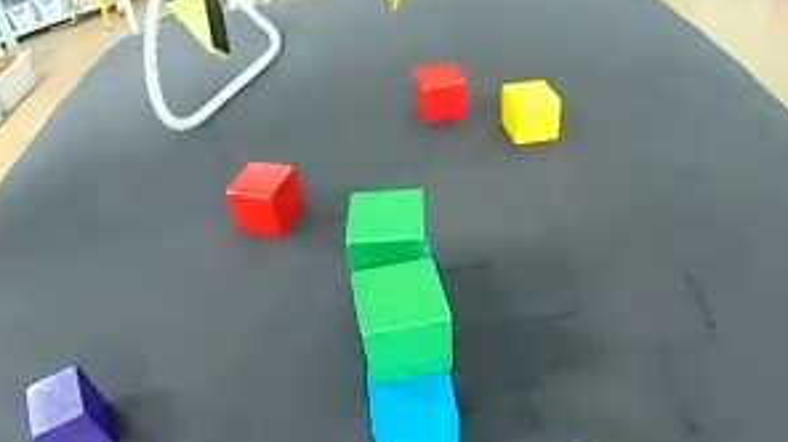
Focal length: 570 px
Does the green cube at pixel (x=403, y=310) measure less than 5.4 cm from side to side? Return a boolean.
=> true
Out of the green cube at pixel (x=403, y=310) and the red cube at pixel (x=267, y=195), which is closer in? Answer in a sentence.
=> The green cube is the nearer one.
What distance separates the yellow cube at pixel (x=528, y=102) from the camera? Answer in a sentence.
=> I'd estimate 33.4 cm.
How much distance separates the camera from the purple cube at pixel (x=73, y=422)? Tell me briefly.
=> Approximately 20.1 cm.
